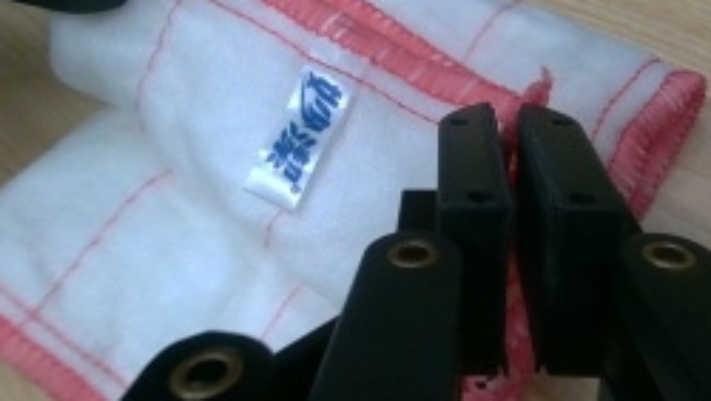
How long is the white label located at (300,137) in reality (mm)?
28mm
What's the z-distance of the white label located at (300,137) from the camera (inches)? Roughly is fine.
5in
